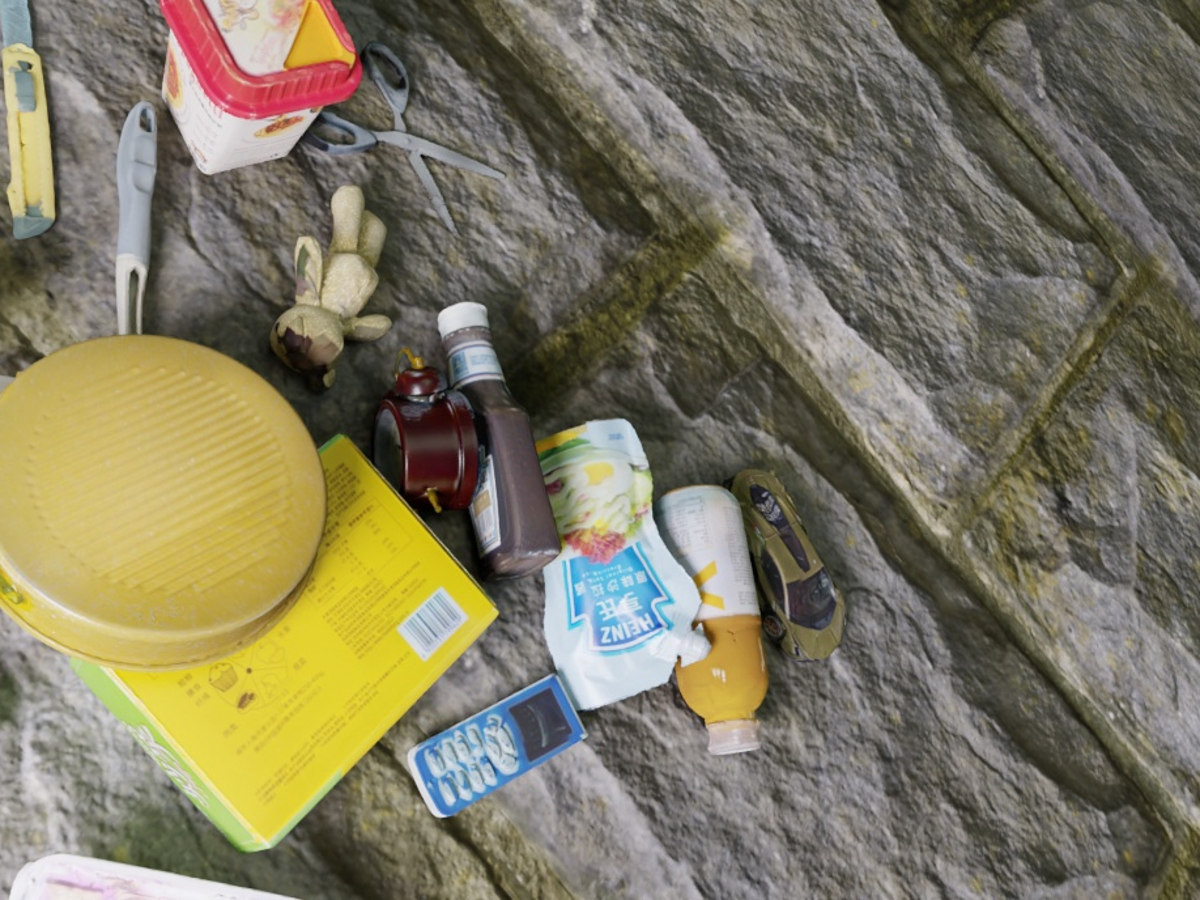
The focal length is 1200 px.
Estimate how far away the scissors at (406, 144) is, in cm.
94.5
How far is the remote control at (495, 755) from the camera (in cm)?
78.7
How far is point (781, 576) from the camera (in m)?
0.914
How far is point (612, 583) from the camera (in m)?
0.827
